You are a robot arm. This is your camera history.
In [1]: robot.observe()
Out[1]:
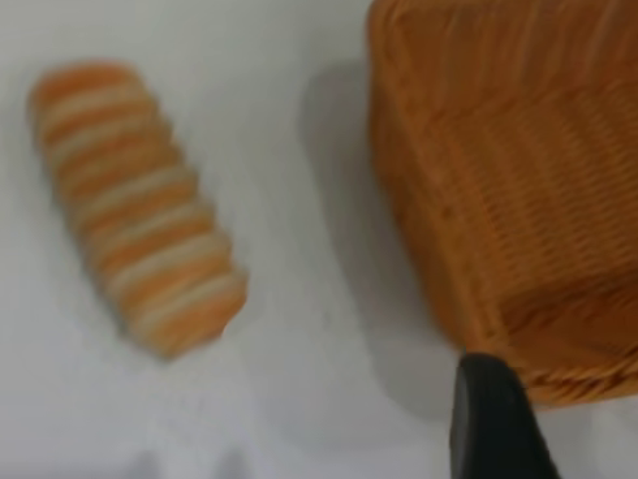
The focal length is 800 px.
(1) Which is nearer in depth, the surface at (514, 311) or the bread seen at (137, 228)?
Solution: The bread seen at (137, 228).
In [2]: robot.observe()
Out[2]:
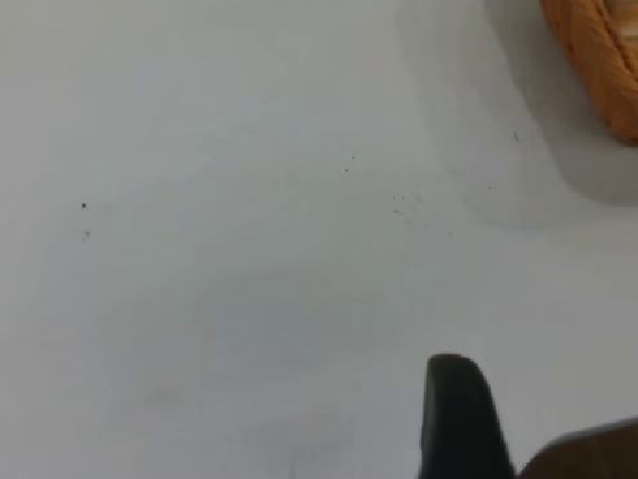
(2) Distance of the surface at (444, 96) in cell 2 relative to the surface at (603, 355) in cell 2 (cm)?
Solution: 19.0 centimetres.
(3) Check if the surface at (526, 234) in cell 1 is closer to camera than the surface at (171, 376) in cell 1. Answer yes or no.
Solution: No.
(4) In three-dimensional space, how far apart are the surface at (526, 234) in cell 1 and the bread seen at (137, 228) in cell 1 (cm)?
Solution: 21.1 centimetres.
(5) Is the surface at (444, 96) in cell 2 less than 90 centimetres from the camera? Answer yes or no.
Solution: Yes.
